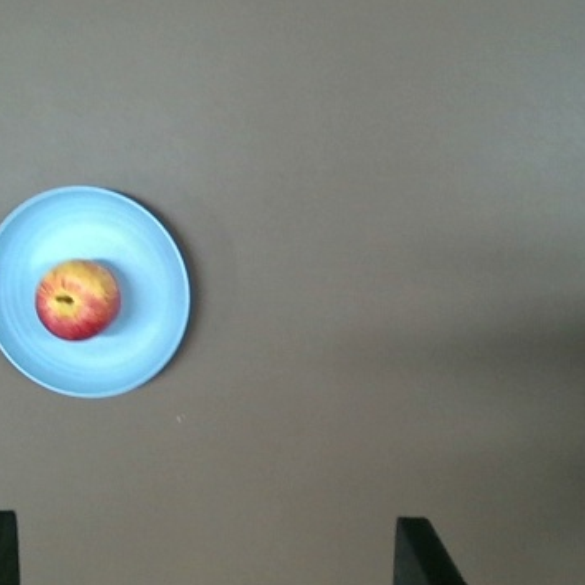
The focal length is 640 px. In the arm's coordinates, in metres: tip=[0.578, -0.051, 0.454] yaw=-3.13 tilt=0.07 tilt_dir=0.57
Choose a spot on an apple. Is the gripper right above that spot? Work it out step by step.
Apple: pixel (78, 299)
Going straight down, the gripper lands at: (265, 316)
Offset right in the picture ≈ -0.161 m
Offset up in the picture ≈ 0.026 m
Picture right, in the arm's axes = (cos(yaw), sin(yaw)) = (cos(-3.13), sin(-3.13)) = (-1.000, -0.012)
Picture up, in the arm's axes = (-sin(yaw), cos(yaw)) = (0.012, -1.000)
Move = offset right × picture right + offset up × picture up = -0.161 × (-1.000, -0.012) + 0.026 × (0.012, -1.000) = (0.161, -0.024) m
Target = tip + move = (0.578, -0.051) + (0.161, -0.024) = (0.739, -0.075) m
Distance to move = √(0.161² + (-0.024)²) = 0.163 m
Lined up (within 0.02 m)? 0.163 ≥ 0.02, so no
